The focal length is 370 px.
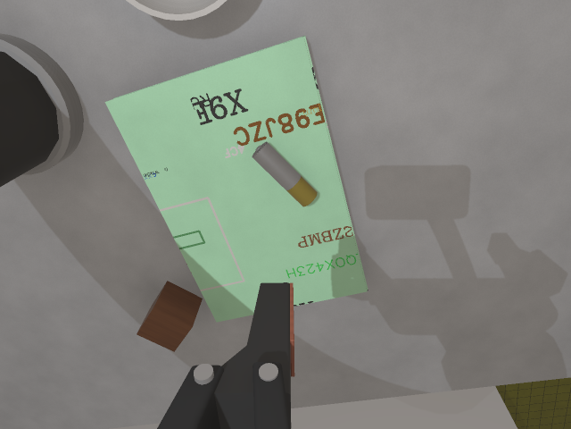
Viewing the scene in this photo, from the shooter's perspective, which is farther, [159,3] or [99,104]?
[99,104]

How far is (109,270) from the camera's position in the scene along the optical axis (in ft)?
1.05

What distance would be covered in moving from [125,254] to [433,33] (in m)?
0.28

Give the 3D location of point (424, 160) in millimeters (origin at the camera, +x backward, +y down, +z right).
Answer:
(-265, -38, 99)

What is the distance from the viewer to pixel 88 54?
0.789 ft

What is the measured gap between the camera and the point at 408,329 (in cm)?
34.0

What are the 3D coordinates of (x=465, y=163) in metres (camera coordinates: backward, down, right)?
(-0.264, -0.037, 0.128)

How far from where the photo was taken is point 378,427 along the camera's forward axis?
0.62m

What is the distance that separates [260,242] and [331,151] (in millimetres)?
89

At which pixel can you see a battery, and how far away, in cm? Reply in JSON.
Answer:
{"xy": [285, 174], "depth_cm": 24.5}

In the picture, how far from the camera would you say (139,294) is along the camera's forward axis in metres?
0.33

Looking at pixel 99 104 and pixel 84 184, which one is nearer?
pixel 99 104

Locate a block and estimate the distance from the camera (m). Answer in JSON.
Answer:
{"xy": [170, 316], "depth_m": 0.297}

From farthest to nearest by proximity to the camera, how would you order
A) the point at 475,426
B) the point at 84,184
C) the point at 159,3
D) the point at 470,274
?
the point at 475,426, the point at 470,274, the point at 84,184, the point at 159,3

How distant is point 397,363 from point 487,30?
29.0 cm

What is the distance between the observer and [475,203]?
27.9cm

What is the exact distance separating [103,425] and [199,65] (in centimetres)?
41.6

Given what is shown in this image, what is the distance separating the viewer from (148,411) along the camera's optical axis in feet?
1.35

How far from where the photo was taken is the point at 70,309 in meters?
0.34

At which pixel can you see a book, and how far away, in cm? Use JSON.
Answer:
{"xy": [232, 192], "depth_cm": 26.8}
